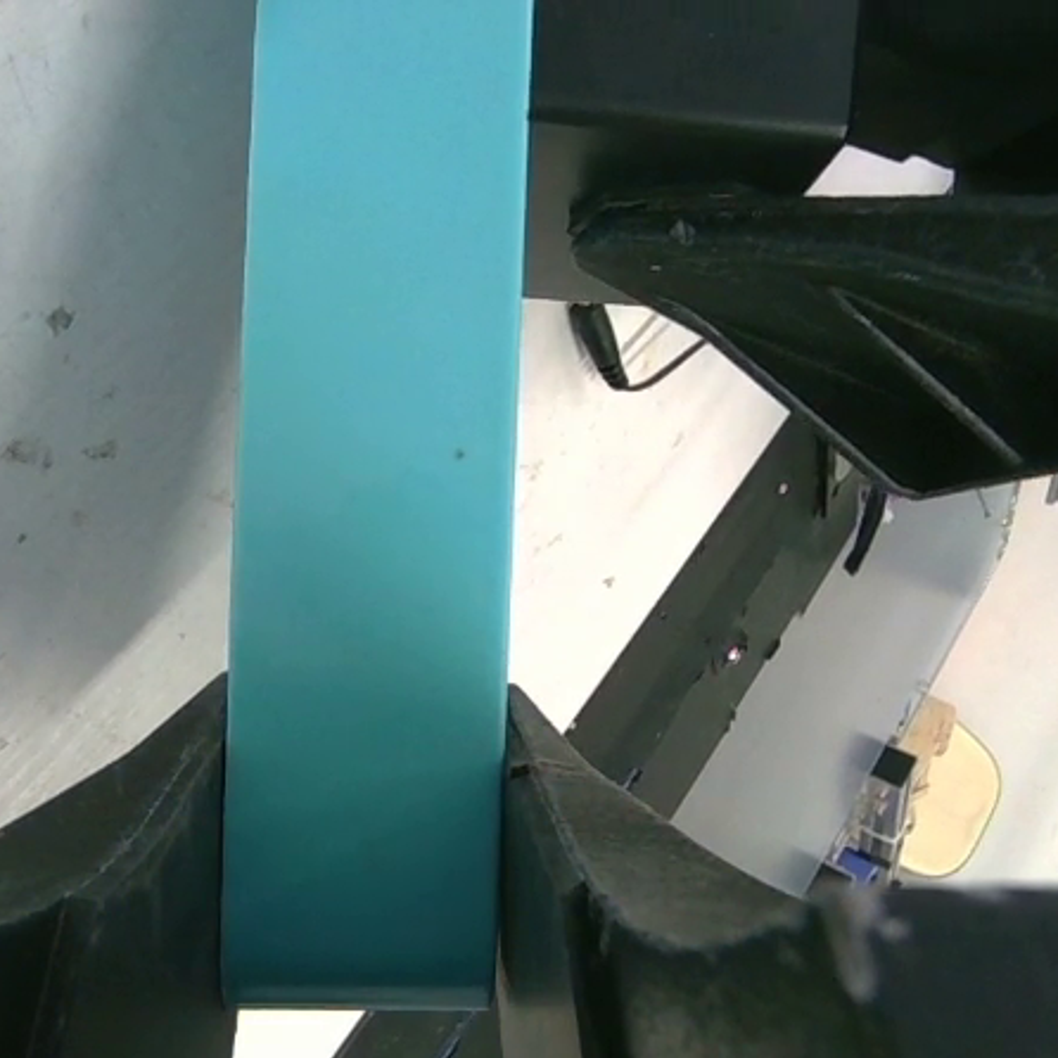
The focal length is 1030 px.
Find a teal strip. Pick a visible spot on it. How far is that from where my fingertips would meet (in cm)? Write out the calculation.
Where the fingertips would meet: pixel (374, 699), depth: about 14.9 cm
Teal strip: pixel (390, 77), depth: about 11.1 cm
Forward = object depth - fingertip depth = 11.1 - 14.9 = -3.8 cm
Right of the fingertips: about 0.3 cm
Down from the fingertips: about -7.2 cm
Distance = sqrt(forward^2 + right^2 + down^2) = sqrt((-3.8)^2 + 0.3^2 + (-7.2)^2) = 8.1 cm
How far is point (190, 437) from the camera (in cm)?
17.7
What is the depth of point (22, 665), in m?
0.167
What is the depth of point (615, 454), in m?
0.301
